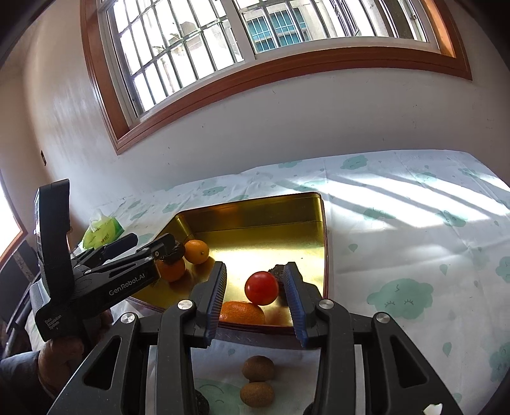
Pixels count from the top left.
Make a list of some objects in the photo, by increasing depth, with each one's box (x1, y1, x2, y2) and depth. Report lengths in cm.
dark brown fruit: [242, 355, 275, 382]; 11.6 cm
orange fruit: [219, 301, 265, 325]; 14.6 cm
red tomato: [244, 271, 279, 306]; 15.8 cm
dark brown fruit: [268, 264, 287, 305]; 18.7 cm
orange fruit: [156, 258, 186, 282]; 24.1 cm
orange fruit: [184, 239, 209, 264]; 25.2 cm

